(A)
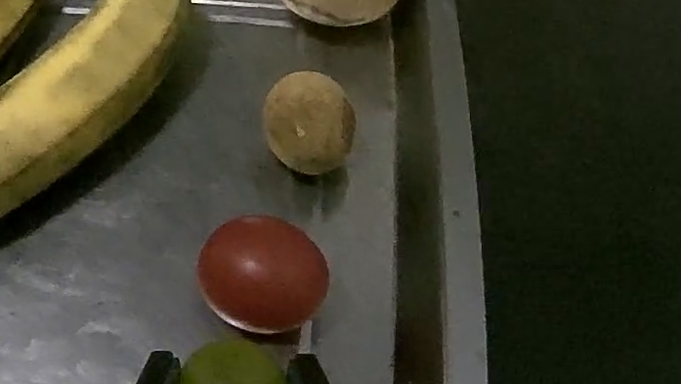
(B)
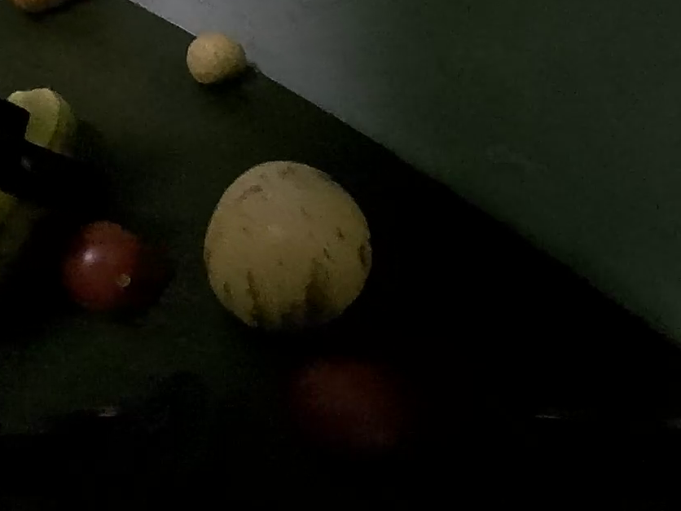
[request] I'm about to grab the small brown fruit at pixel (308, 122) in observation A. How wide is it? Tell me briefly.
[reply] Approximately 2.7 centimetres.
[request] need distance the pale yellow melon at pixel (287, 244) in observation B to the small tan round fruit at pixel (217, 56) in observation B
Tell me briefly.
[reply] Estimated: 14.8 centimetres.
